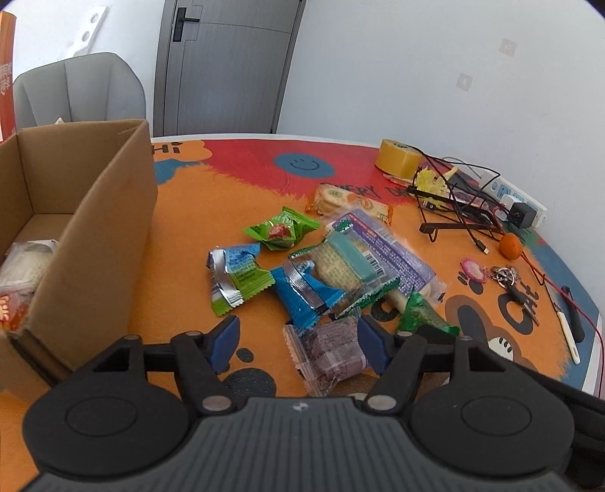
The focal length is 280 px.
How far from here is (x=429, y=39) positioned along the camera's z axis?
686 millimetres

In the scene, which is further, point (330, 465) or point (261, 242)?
point (261, 242)

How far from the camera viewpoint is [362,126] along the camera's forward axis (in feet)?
3.661

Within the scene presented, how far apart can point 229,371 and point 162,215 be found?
0.176 m

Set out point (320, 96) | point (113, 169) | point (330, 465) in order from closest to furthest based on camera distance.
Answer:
point (330, 465), point (113, 169), point (320, 96)

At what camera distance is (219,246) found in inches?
9.63

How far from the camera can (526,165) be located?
0.527m

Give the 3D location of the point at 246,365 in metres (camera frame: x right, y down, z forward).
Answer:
(-0.034, 0.071, 0.168)

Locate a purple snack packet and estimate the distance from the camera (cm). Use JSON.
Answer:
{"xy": [328, 354], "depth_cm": 16.7}

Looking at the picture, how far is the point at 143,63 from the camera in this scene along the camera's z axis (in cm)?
121.0

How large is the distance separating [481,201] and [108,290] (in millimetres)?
593

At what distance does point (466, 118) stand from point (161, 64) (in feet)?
5.398

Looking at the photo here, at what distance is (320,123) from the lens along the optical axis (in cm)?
141.1

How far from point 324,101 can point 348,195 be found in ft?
4.144

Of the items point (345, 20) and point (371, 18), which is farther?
point (345, 20)

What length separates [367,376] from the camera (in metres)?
0.178

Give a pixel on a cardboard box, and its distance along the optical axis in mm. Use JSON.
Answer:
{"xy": [94, 242], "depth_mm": 108}

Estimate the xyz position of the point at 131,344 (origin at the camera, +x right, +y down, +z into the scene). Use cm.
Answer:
(-6.0, 3.2, 8.4)

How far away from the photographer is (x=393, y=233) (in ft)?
0.849
